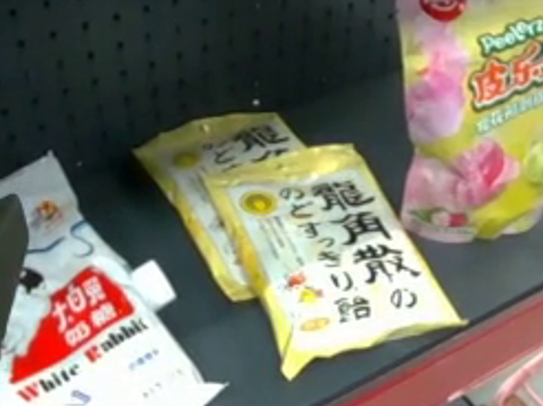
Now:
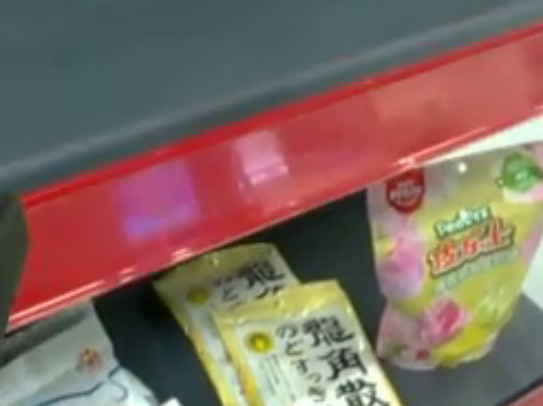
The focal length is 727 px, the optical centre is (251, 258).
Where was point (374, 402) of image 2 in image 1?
[400, 270]
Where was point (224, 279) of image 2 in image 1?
[216, 143]
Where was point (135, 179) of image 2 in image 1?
out of view
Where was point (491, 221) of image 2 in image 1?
out of view
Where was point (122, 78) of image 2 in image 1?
out of view
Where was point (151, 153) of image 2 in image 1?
out of view
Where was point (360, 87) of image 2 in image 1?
out of view
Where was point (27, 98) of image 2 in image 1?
out of view
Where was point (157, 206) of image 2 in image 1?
out of view
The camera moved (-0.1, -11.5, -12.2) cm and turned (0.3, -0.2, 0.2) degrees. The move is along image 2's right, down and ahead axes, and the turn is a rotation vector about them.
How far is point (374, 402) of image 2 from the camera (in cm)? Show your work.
In image 1: (400, 270)
Lens distortion: small
Without the rotation = (400, 270) rotated by (-0.3, 0.2, -0.2) degrees = (403, 273)
Parallax in y = 273 - 402 = -129 px
Pixels from centre = 273 - 258 = 15 px
Depth = (focal length · move down - pixels from centre · move ahead) / parallax = (727 · (-11.5) - 15 · (-12.2)) / (-129) = (-8360.5 - (-183)) / (-129) = -8177.5 / (-129) = 63.4 cm
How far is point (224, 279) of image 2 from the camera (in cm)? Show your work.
In image 1: (216, 143)
Lens distortion: small
Without the rotation = (216, 143) rotated by (-0.3, 0.2, -0.2) degrees = (218, 147)
Parallax in y = 147 - 279 = -132 px
Pixels from centre = 147 - 258 = -111 px
Depth = (focal length · move down - pixels from centre · move ahead) / parallax = (727 · (-11.5) - (-111) · (-12.2)) / (-132) = (-8360.5 - 1354.2) / (-132) = -9714.7 / (-132) = 73.6 cm
